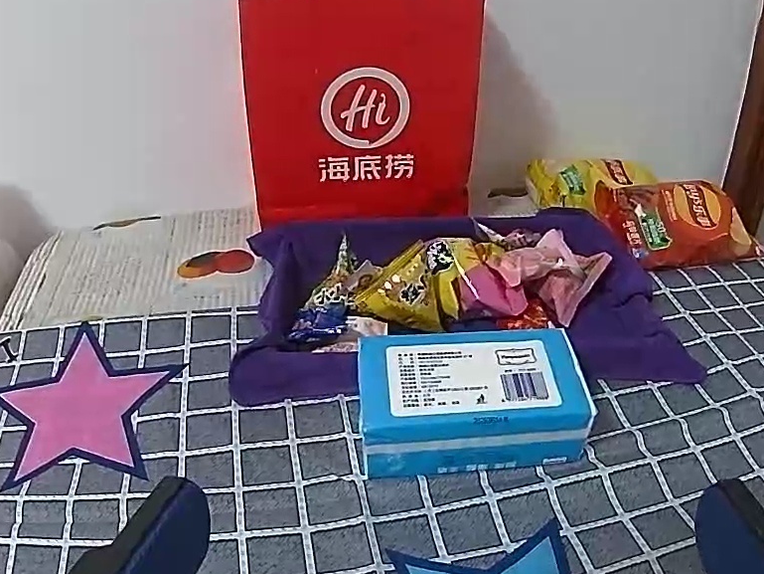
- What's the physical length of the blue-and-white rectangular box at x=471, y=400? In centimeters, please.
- Around 15.4 cm
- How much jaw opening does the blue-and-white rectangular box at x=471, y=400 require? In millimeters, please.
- Around 99 mm
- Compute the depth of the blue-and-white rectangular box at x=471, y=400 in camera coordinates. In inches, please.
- Around 15.8 in
